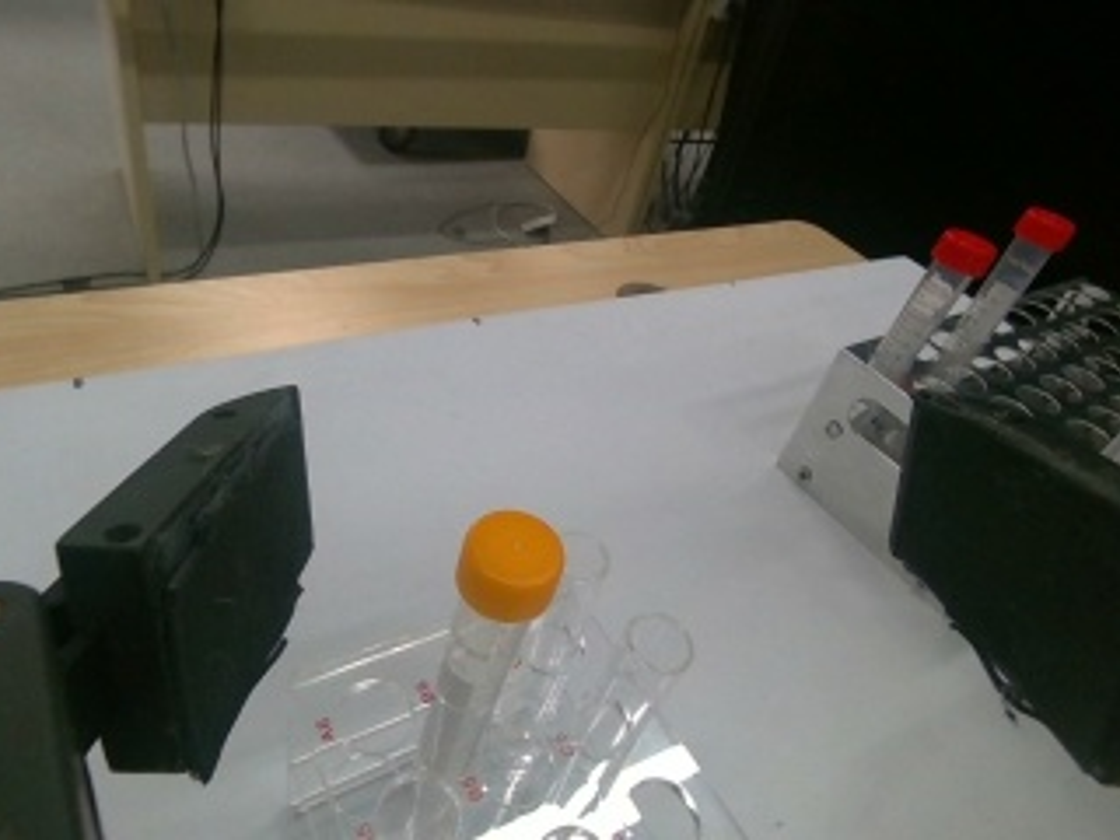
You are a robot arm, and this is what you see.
Can I get the width of the orange cap located at <512, 561>? Give it in meters. Roughly is fine.
=> About 0.02 metres
From the camera, how far is the red screw cap located at <964, 253>? Give it in meters. Roughly is fine.
=> About 0.30 metres
I'm wondering how far the red screw cap located at <964, 253> is from the orange cap located at <512, 561>. Give it in meters. Roughly is fine.
=> About 0.25 metres
